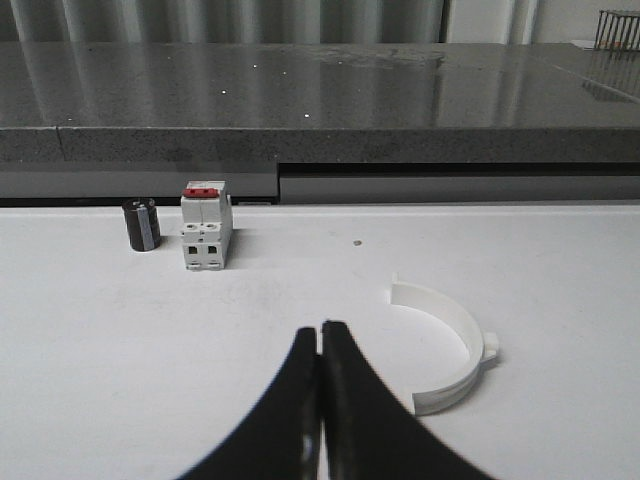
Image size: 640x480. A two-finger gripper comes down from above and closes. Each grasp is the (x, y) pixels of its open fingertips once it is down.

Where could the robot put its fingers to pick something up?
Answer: [[451, 345], [510, 348]]

